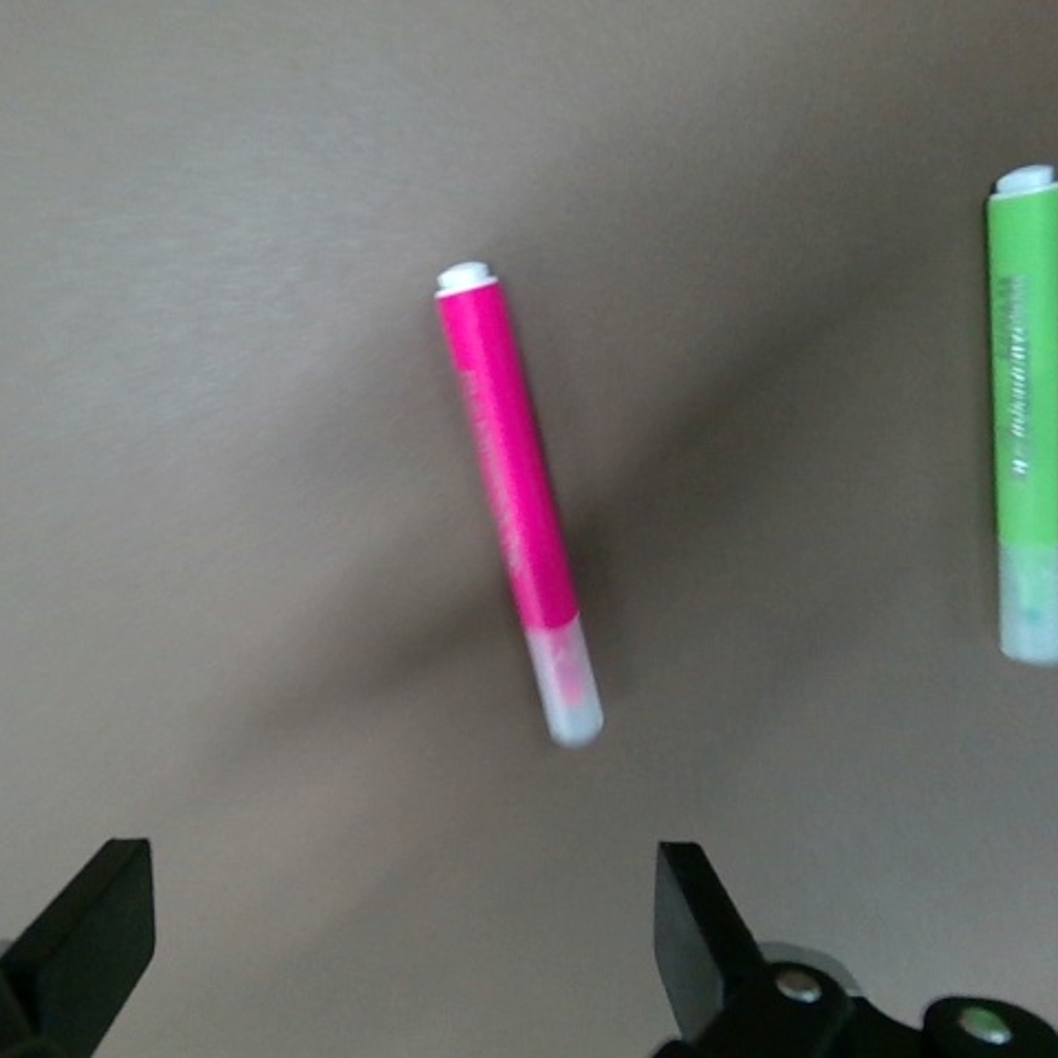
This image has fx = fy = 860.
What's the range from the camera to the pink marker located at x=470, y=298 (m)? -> Approx. 0.211 m.
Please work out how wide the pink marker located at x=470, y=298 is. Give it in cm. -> Approx. 1.6 cm.
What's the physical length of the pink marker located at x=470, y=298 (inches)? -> Approx. 5.5 in.
